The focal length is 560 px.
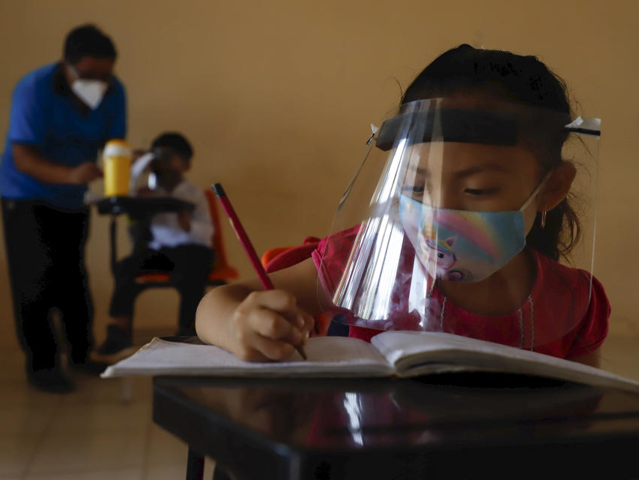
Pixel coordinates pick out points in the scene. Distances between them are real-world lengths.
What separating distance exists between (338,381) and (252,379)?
6cm

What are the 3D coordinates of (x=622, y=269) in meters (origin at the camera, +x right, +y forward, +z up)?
(1.86, 3.50, -0.18)

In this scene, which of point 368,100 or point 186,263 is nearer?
point 186,263

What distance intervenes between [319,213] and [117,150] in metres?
1.38

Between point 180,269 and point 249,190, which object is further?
point 249,190

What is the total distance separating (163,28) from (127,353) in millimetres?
1721

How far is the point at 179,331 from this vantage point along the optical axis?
254 centimetres

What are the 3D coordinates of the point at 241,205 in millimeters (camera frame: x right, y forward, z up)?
(-436, 3139, 191)

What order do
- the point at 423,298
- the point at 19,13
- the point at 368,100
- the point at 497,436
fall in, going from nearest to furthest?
the point at 497,436
the point at 423,298
the point at 19,13
the point at 368,100

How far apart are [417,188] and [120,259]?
2.23 m

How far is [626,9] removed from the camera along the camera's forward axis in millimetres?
3581

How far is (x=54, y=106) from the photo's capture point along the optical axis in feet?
7.05

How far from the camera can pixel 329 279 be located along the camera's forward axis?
0.59 meters

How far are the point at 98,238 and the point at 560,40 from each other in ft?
9.70

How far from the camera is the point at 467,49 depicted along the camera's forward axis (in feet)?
2.43

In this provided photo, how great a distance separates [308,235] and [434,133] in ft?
8.92

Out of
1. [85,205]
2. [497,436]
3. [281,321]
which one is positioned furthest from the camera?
[85,205]

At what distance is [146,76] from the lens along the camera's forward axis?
2.98 metres

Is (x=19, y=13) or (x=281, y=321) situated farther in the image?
(x=19, y=13)

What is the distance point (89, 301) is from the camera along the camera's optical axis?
2.32 meters

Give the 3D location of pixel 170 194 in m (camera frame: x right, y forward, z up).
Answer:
(-0.68, 2.54, 0.21)

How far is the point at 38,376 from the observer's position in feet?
6.99

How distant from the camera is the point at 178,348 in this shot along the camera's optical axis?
477 mm
